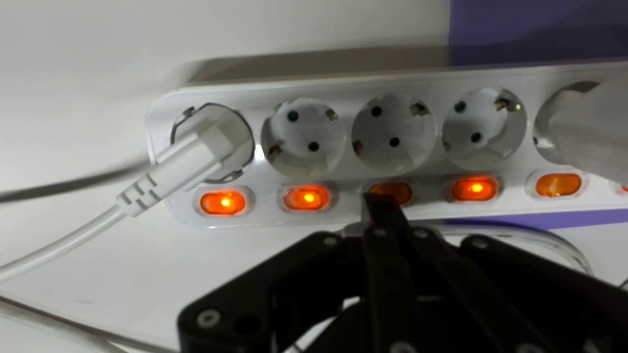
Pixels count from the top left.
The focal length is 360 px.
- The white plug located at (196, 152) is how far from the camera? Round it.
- 15 cm or so.
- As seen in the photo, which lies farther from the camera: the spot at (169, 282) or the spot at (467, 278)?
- The more distant is the spot at (169, 282).
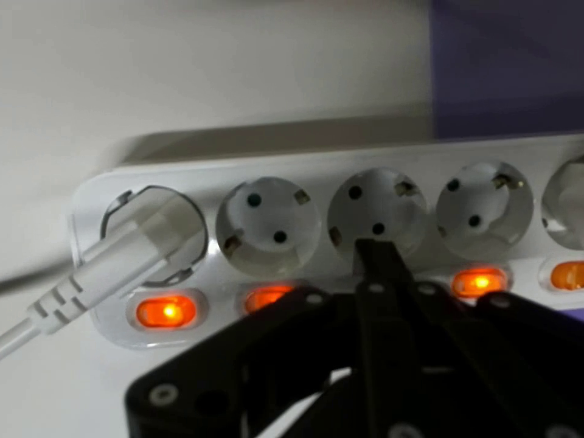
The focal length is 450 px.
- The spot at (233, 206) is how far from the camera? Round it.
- 18 cm or so.
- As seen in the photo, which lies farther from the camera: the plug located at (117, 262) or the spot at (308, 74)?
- The more distant is the spot at (308, 74).
